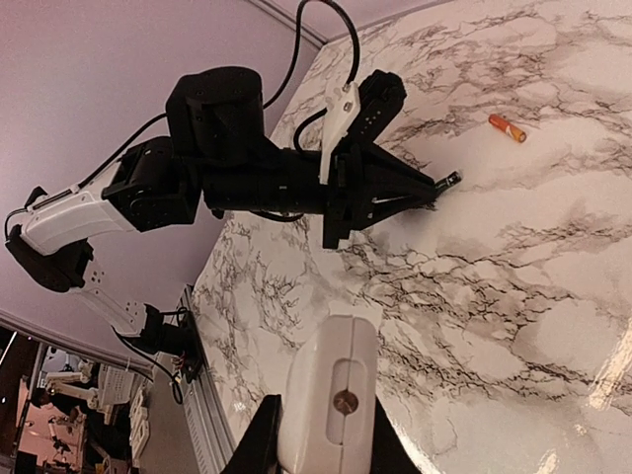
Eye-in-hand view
Looking through the camera, pixel (413, 283) is about 28.7cm away.
Between the red-orange battery @ (507, 128) and the remote @ (329, 400), the one that lies farther from the camera is the red-orange battery.
Pixel (390, 445) is at a depth of 6.5cm.
In this image, the depth of pixel (243, 409) is roughly 42.0cm.
From the look of it, pixel (487, 118) is 28.0cm from the camera.
Pixel (370, 78) has a depth from the camera of 21.5cm.
The photo places pixel (175, 300) at a depth of 85.6cm.
Between pixel (175, 300) and pixel (413, 283), the distance is 73.8cm.
